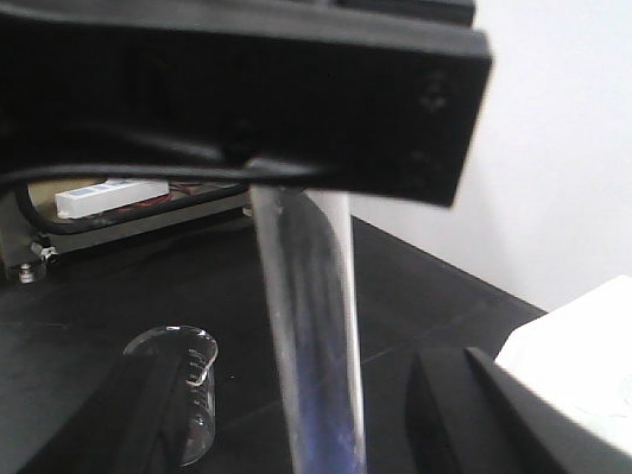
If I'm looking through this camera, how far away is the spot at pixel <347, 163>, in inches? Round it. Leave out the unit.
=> 3
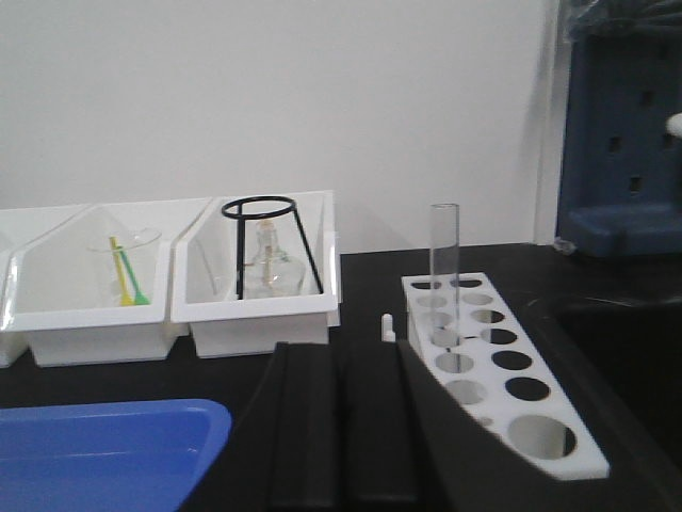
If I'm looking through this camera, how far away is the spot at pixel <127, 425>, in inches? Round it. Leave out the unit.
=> 16
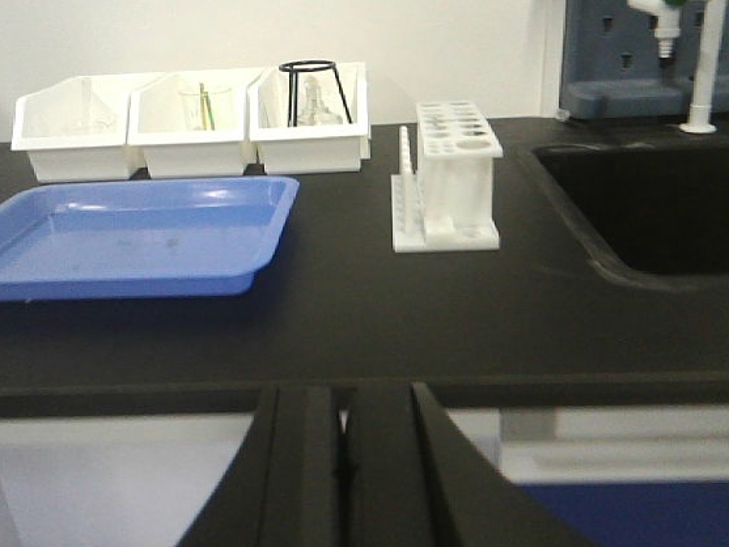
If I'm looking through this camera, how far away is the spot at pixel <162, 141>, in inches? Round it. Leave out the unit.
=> 33
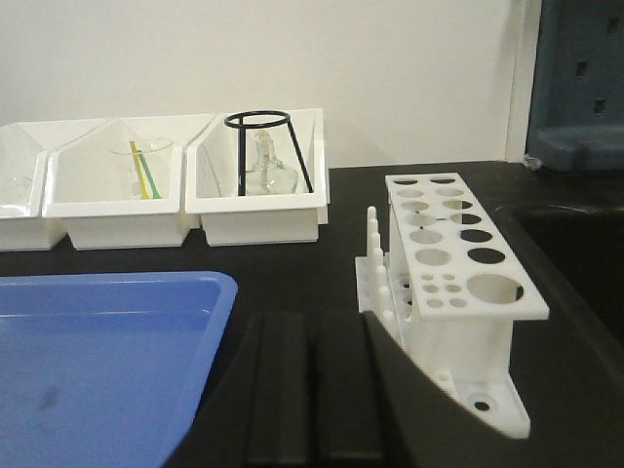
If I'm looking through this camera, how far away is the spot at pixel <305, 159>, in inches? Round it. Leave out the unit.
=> 28
